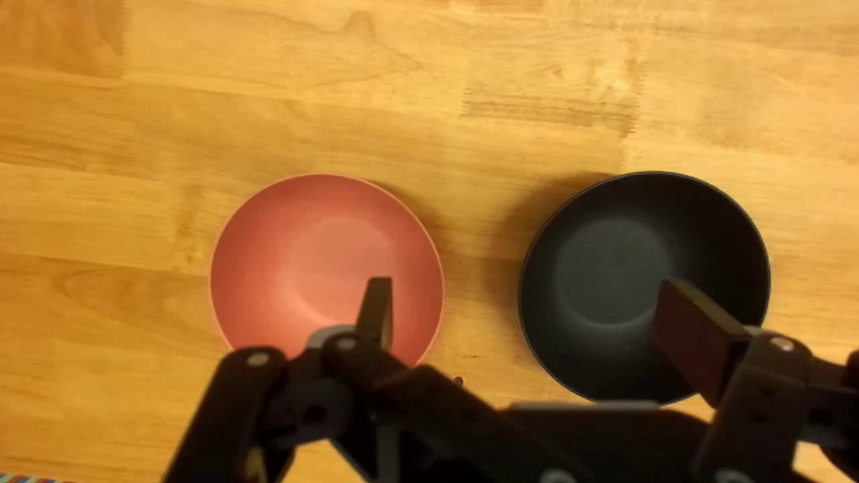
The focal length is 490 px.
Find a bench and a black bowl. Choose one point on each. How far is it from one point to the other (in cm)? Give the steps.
Bench: at (375, 101), depth ~ 38.6 cm
Black bowl: at (614, 268), depth ~ 40.2 cm
Gap in the image plane ~ 23.4 cm
Depth gap = 40.2 - 38.6 = 1.6 cm
Distance = sqrt(gap in the image plane**2 + depth gap**2) = sqrt(23.4**2 + 1.6**2) = 23.5 cm
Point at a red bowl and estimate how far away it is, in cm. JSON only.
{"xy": [316, 251], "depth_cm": 41.2}
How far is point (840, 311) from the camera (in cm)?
40.3
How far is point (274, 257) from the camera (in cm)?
40.3
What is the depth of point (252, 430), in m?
0.087
